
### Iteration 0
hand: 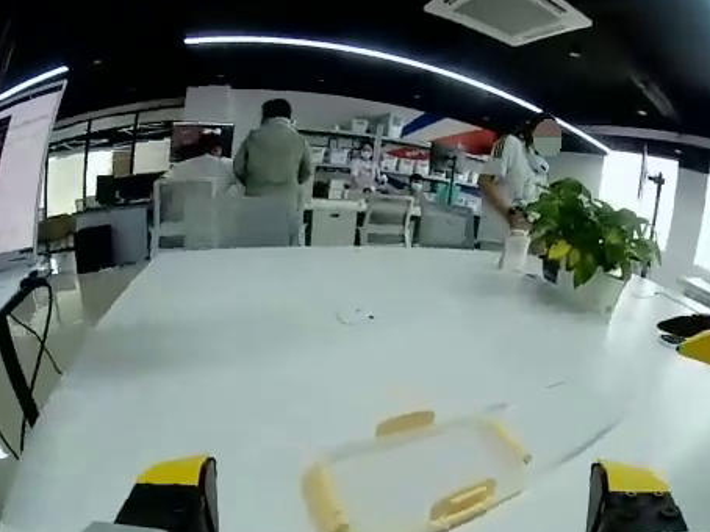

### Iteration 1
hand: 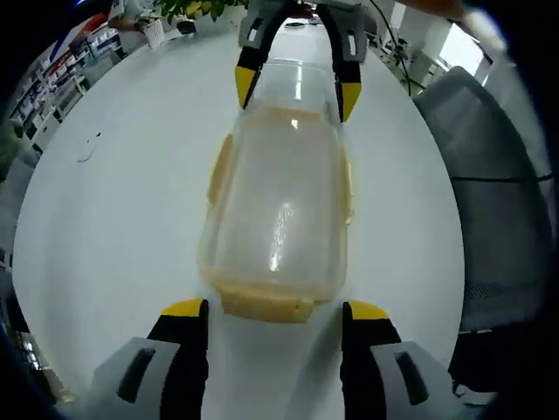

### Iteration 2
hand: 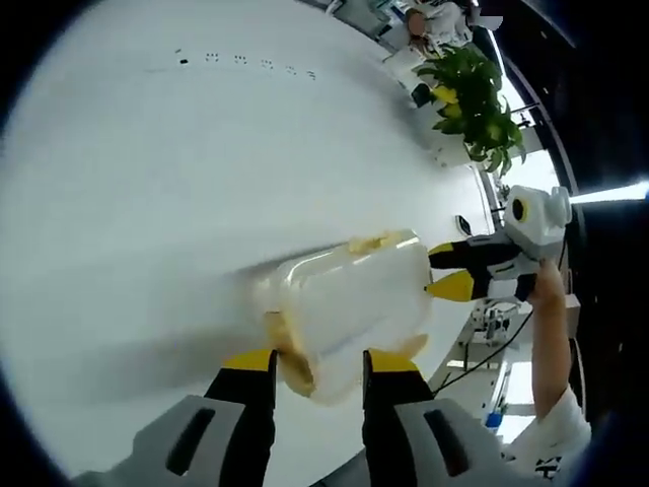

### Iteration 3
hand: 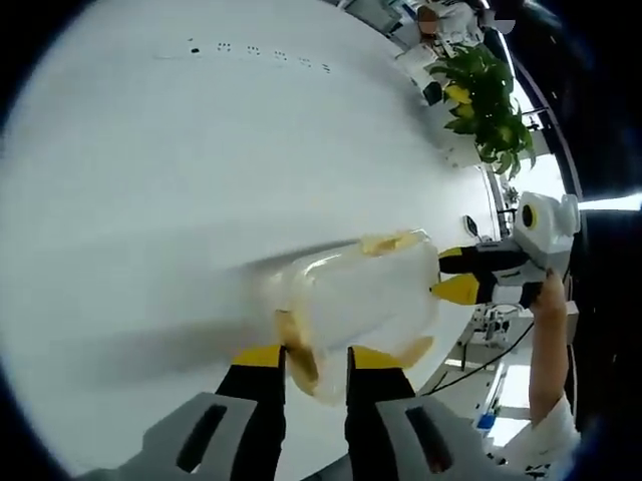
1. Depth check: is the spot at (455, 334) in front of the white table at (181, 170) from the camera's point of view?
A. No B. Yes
A
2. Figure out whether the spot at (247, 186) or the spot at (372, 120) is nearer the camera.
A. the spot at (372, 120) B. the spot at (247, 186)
B
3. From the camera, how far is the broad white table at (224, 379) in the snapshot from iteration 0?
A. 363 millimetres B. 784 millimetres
A
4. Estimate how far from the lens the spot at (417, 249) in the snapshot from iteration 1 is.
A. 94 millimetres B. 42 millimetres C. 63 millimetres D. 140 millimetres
D
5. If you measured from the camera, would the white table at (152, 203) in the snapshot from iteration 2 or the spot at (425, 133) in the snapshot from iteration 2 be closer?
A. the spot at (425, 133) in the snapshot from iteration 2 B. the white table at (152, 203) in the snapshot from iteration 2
B
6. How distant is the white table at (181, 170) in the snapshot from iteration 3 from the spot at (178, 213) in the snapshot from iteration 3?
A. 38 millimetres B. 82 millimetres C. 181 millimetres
A
